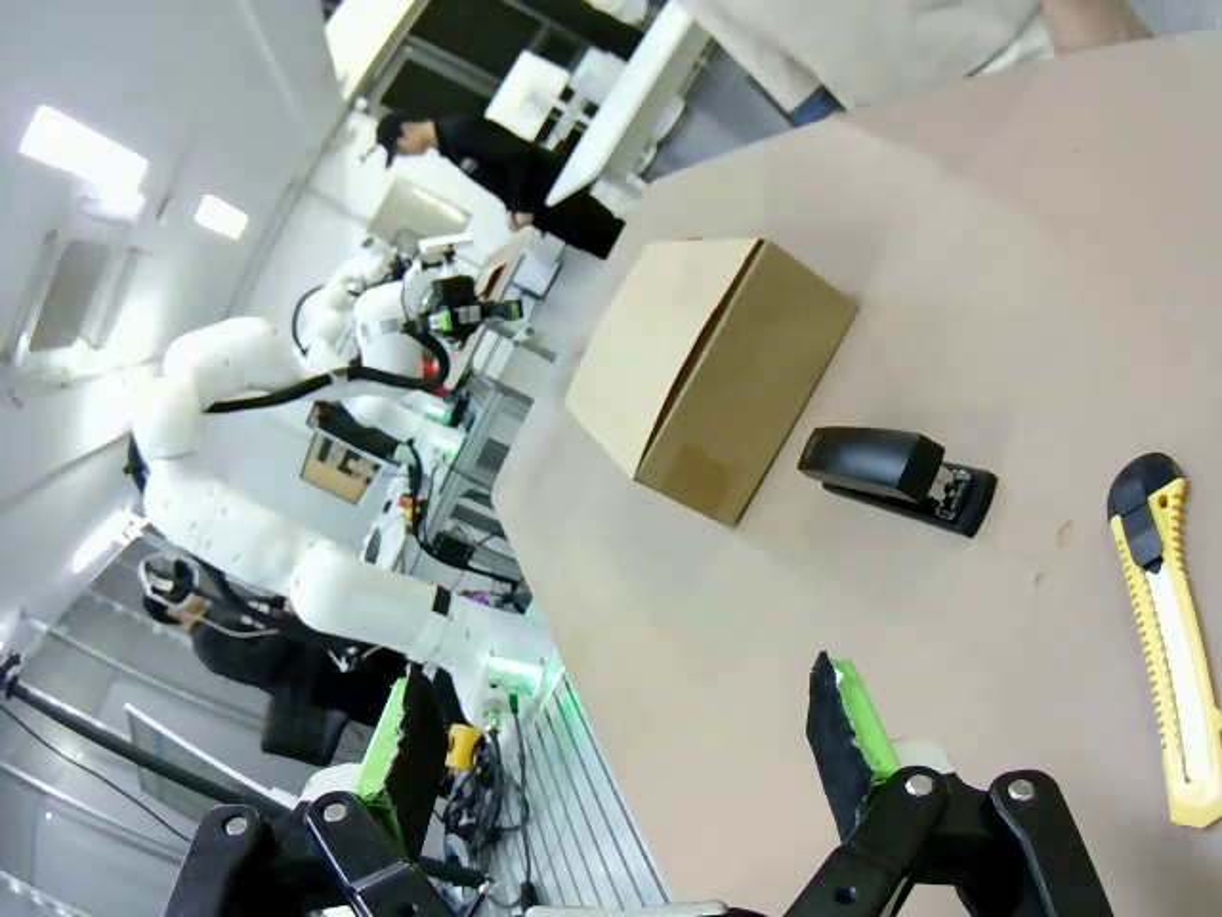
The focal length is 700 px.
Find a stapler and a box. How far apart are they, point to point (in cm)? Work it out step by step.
Stapler: pixel (888, 469), depth ≈ 30.4 cm
Box: pixel (718, 335), depth ≈ 45.3 cm
Offset across the image ≈ 10.7 cm
Depth offset = 45.3 − 30.4 = 14.9 cm
Straight-line distance = √(offset across the image² + depth offset²) = √(10.7² + 14.9²) = 18.3 cm
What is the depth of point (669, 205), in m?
0.960
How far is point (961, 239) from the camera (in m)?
0.384
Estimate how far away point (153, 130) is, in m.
2.375
